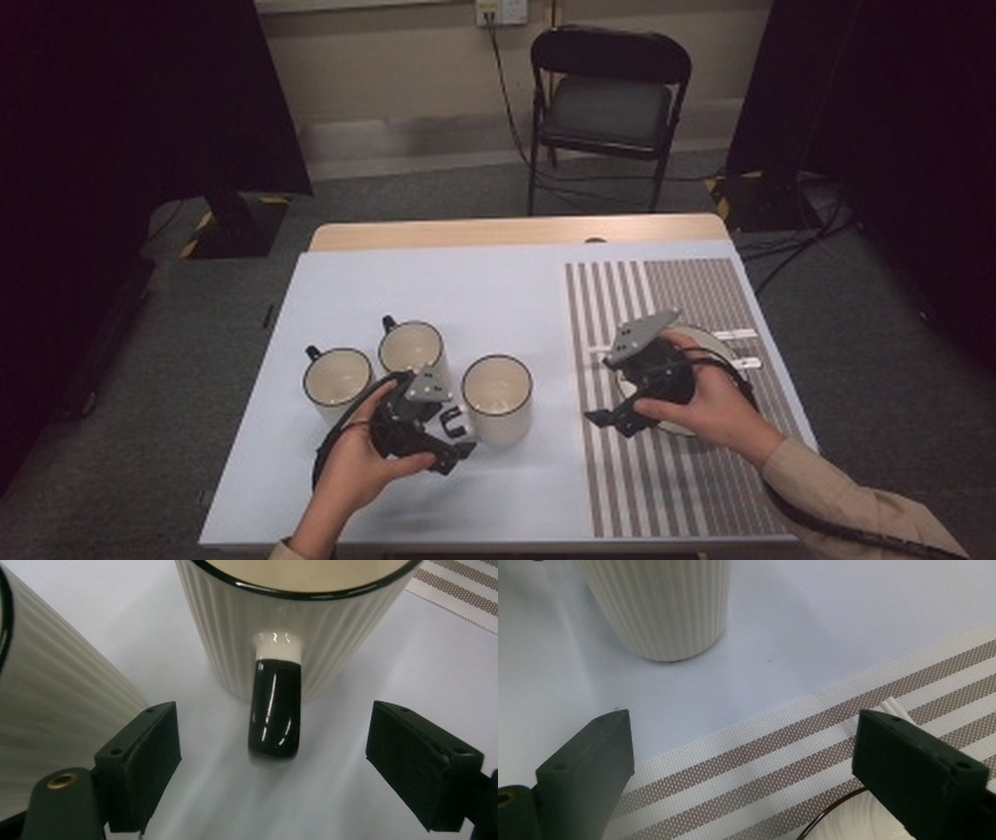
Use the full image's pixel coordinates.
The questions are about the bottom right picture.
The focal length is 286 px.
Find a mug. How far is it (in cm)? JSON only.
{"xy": [659, 602], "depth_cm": 14.7}
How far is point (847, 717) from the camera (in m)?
0.190
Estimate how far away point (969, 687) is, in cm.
19.9
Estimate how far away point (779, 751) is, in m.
0.181
